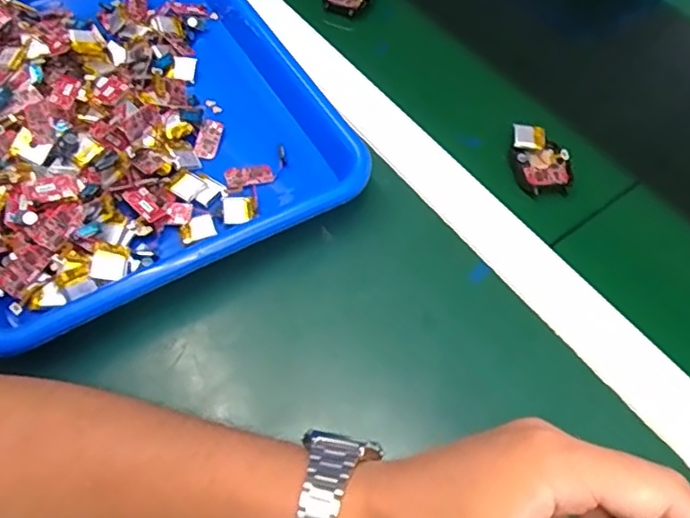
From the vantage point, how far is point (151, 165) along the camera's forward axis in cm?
38.1

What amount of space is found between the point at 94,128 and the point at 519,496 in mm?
325

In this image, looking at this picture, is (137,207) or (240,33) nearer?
(137,207)

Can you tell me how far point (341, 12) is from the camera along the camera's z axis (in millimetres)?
499

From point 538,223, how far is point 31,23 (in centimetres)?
38.0

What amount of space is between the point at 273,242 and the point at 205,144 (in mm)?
92

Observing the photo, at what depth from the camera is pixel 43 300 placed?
34.2 centimetres

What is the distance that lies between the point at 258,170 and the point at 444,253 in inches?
5.20

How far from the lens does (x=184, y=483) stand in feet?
0.795

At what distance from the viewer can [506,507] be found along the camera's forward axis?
212mm

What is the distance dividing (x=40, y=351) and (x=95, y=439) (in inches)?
3.55

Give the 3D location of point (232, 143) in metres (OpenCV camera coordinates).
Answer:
(-0.079, -0.081, 0.414)

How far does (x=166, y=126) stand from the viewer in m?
0.390

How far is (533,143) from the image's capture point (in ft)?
1.383

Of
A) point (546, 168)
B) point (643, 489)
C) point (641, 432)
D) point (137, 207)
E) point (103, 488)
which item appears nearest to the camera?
point (643, 489)

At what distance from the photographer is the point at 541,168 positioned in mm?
411

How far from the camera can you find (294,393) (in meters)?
0.340

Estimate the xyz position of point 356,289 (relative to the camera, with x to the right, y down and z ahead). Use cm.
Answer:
(0.7, 1.7, 36.6)

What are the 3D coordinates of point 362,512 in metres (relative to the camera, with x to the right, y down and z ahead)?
(0.006, 0.092, 0.231)

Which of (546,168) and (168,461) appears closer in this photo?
(168,461)

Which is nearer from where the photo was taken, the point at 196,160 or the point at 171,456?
the point at 171,456

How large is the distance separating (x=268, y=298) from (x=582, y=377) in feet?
0.596

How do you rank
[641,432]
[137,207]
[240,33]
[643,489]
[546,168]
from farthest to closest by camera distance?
[240,33] → [546,168] → [137,207] → [641,432] → [643,489]
